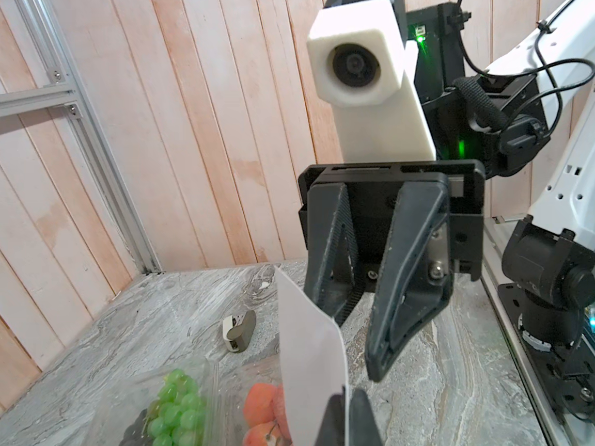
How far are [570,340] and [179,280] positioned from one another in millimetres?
685

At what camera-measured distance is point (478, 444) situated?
0.333 meters

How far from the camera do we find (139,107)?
733mm

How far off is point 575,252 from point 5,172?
819mm

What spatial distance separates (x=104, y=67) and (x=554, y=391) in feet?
2.834

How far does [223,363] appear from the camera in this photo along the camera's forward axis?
52.7 centimetres

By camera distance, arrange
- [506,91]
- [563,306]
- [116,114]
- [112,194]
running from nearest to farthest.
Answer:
[506,91] → [563,306] → [116,114] → [112,194]

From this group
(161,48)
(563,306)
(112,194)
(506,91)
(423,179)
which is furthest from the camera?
(112,194)

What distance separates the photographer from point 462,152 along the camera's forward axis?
0.244 m

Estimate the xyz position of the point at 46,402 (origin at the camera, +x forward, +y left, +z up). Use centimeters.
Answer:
(56.2, 35.0, -23.7)

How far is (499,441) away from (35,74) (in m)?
0.877

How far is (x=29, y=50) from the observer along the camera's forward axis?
679mm

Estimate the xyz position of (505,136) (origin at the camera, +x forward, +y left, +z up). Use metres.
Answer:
(0.232, -0.152, 0.059)

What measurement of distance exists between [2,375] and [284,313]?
0.659 m

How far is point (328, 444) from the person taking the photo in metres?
0.075

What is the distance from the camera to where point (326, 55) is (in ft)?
0.470

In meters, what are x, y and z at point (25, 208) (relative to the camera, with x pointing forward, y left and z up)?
(0.652, 0.445, 0.025)

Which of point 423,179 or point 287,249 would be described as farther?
point 287,249

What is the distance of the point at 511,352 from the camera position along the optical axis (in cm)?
40.6

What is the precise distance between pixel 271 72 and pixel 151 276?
0.482 m

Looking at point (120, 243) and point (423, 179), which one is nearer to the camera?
point (423, 179)

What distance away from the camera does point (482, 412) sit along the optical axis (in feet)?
1.173

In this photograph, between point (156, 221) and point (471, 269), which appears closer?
point (471, 269)
